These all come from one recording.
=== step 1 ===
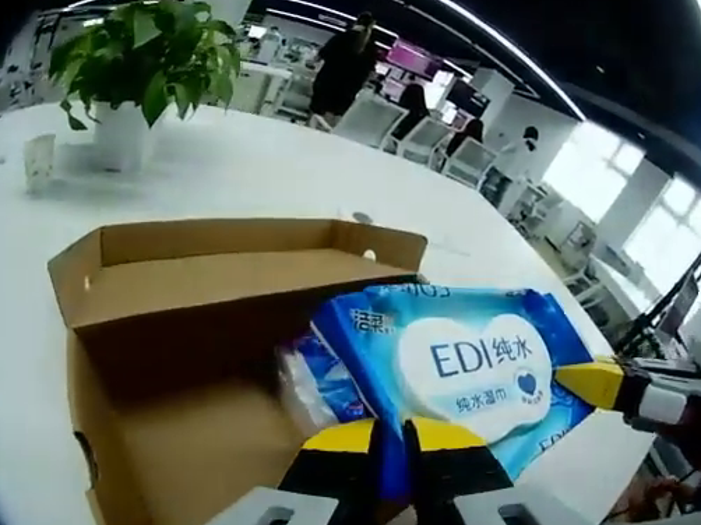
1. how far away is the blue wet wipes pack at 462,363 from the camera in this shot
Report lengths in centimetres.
Approx. 12.7 centimeters.
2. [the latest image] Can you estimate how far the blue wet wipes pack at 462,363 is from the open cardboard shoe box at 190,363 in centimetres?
Approx. 18.8 centimeters.
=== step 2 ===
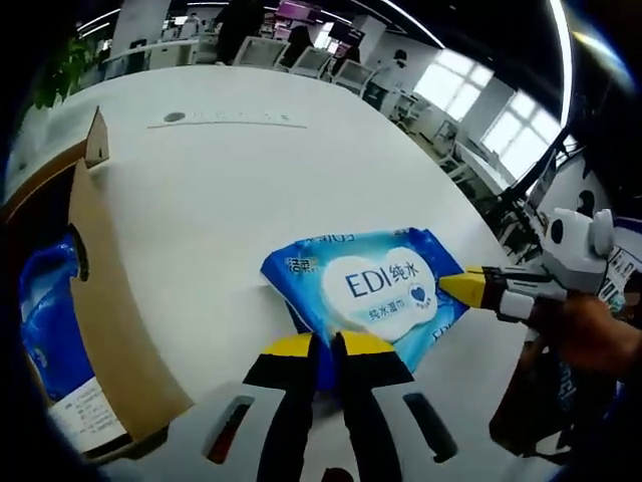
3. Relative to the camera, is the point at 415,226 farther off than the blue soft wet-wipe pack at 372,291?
Yes.
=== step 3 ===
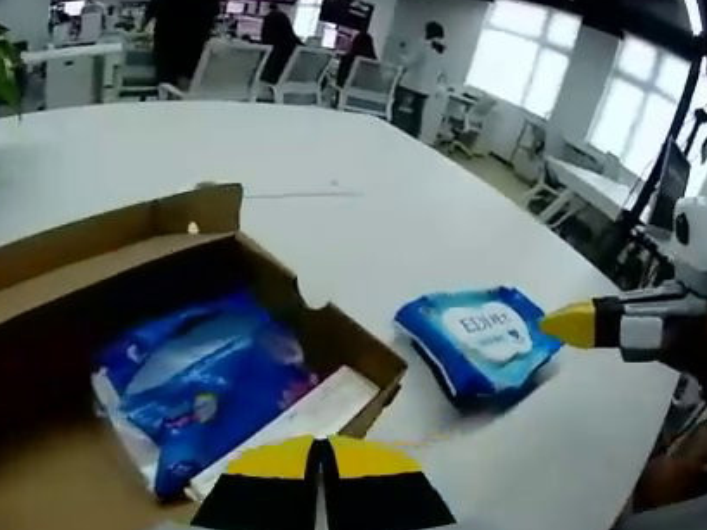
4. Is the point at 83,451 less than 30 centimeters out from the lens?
Yes.
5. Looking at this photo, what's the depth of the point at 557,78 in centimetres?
Approx. 406.0 centimeters.
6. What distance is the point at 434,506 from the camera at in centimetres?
Approx. 6.4 centimeters.
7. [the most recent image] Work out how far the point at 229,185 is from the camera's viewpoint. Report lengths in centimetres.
Approx. 26.4 centimeters.
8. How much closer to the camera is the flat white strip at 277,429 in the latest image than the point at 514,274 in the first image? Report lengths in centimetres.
45.2 centimeters.
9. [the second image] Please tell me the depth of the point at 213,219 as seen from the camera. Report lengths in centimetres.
Approx. 17.5 centimeters.
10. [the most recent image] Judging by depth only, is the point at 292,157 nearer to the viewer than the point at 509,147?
Yes.
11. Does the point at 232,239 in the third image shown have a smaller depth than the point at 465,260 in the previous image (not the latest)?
Yes.
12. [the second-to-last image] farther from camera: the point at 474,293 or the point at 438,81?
The point at 438,81.
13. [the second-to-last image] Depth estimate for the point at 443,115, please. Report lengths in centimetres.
Approx. 358.5 centimeters.
